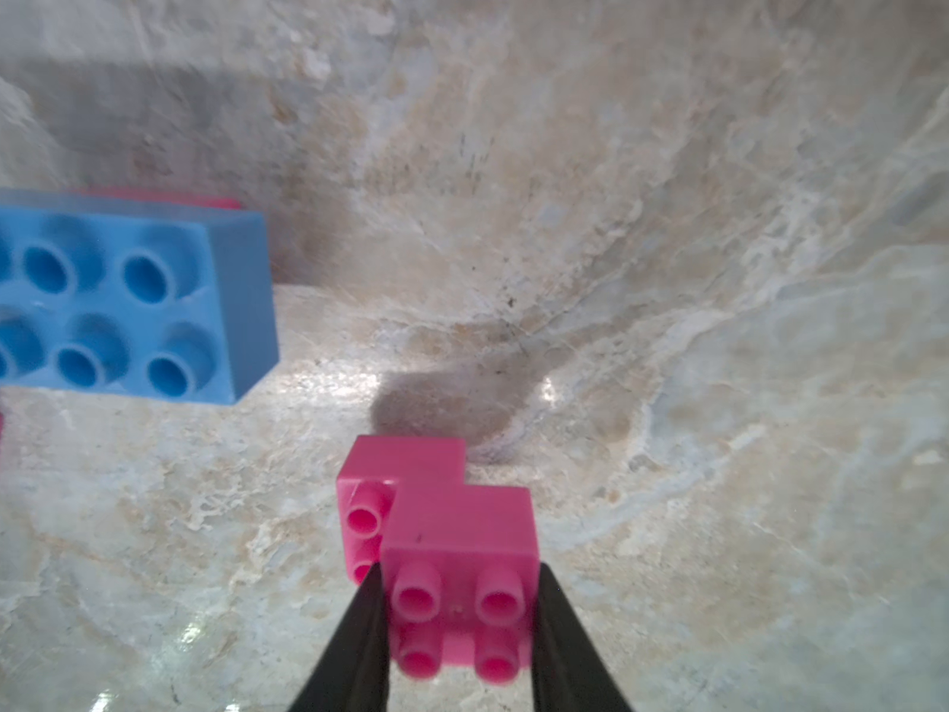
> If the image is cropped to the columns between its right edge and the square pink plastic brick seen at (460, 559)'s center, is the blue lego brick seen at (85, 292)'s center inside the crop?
No
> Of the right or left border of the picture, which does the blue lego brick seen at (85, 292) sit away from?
Right
